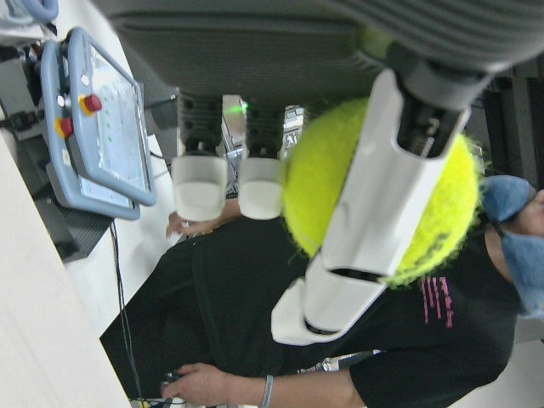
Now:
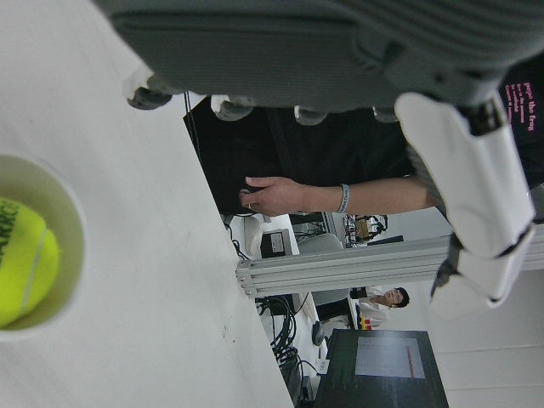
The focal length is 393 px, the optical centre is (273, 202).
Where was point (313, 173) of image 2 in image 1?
[246, 364]
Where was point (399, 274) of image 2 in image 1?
out of view
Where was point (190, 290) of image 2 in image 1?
out of view
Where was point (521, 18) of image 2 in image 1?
on the gripper
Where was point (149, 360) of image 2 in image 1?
out of view
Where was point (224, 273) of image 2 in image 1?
out of view
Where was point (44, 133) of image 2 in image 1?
out of view
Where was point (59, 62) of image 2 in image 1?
out of view
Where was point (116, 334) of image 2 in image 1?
out of view
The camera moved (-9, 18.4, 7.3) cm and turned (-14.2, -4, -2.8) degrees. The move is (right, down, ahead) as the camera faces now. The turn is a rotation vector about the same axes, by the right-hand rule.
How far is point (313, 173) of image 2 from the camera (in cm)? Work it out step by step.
In image 1: (246, 364)
Lens distortion: small
Corrected for the turn = (246, 364) rotated by (14.2, 4, 2.8) degrees = (269, 258)
Disparity in y = 258 - 173 = 85 px
Pixels from centre = 258 - 202 = 56 px
Depth = (focal length * move down - pixels from centre * move ahead) / disparity = (393 * 18.4 - 56 * 7.3) / 85 = (7231.2 - 408.8) / 85 = 6822.4 / 85 = 80.3 cm
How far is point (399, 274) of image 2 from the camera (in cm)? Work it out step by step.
In image 1: out of view, so can't triangulate
Depth: about 64.6 cm
